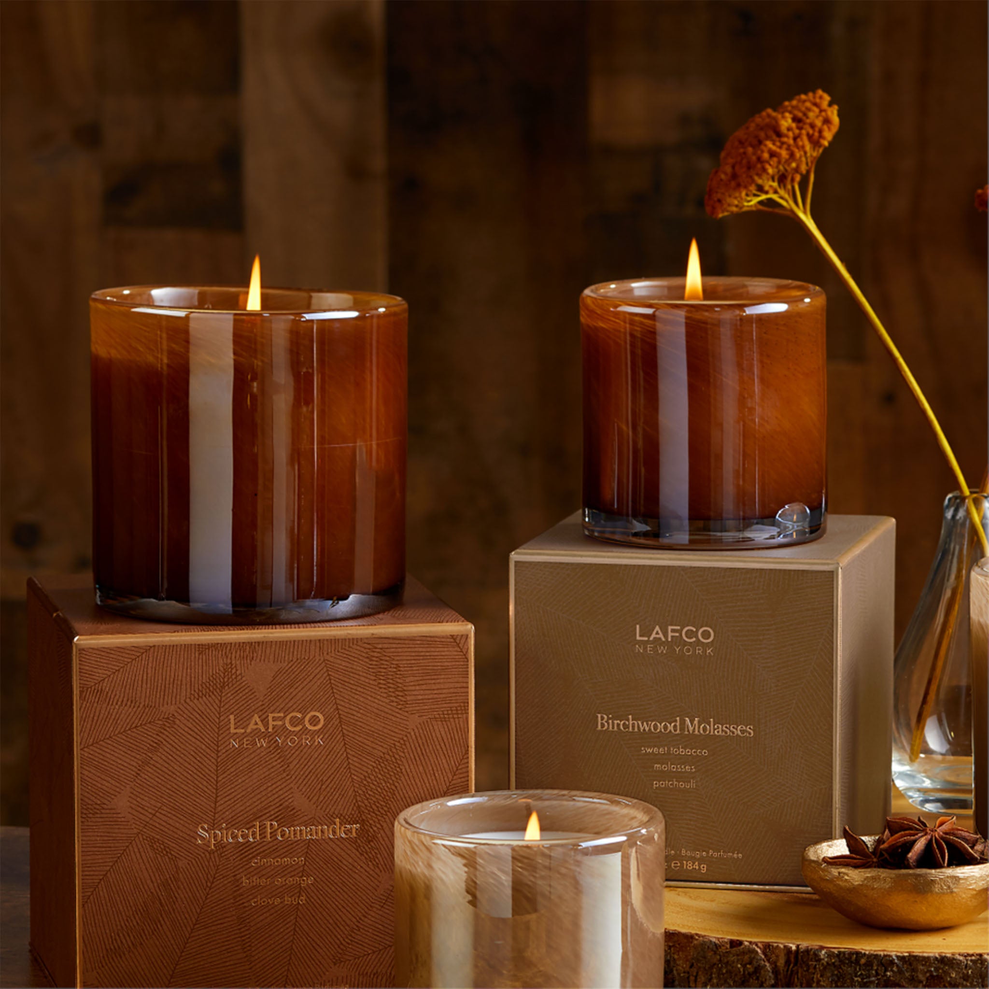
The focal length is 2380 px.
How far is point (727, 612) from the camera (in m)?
0.782
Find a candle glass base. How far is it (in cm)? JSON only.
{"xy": [250, 614], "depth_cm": 73.9}
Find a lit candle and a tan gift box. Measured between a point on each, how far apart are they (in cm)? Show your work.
Lit candle: at (248, 452), depth ≈ 73.3 cm
Tan gift box: at (710, 687), depth ≈ 78.7 cm
Offset across the image ≈ 16.6 cm
Depth offset = 78.7 - 73.3 = 5.4 cm
Total distance = √(offset across the image² + depth offset²) = √(16.6² + 5.4²) = 17.5 cm
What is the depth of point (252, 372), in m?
0.730
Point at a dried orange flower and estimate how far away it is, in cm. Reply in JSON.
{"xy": [772, 155], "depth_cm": 82.0}
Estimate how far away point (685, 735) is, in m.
0.792
